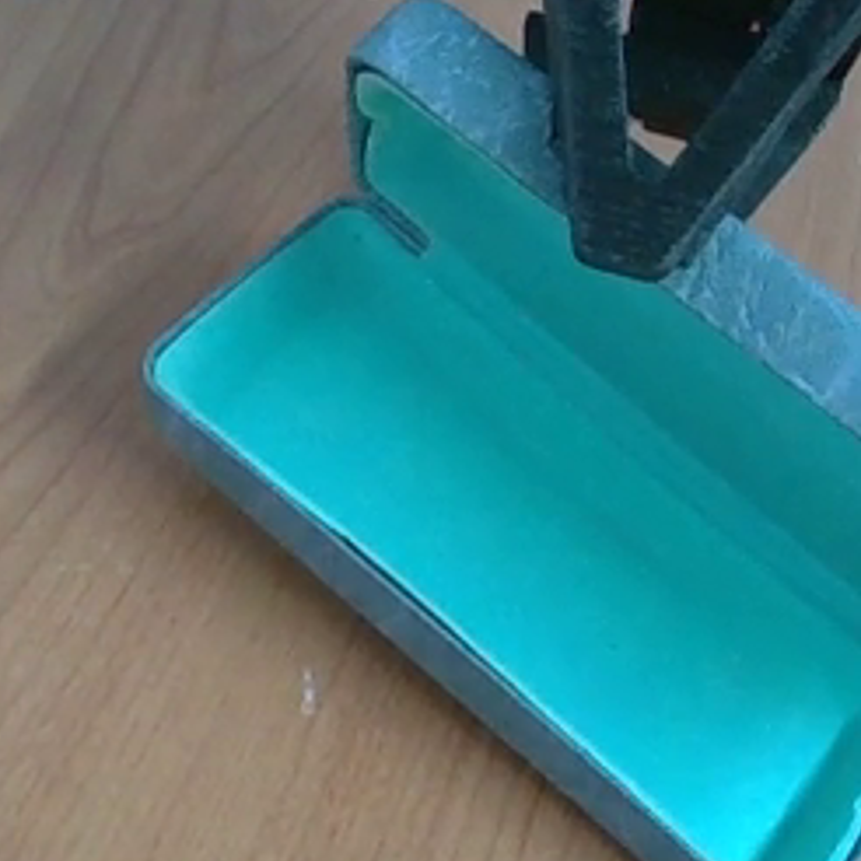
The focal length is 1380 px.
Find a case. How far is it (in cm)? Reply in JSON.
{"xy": [687, 523], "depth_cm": 27.7}
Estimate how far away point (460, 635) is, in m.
0.247
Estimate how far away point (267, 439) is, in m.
0.271
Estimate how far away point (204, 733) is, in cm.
25.6
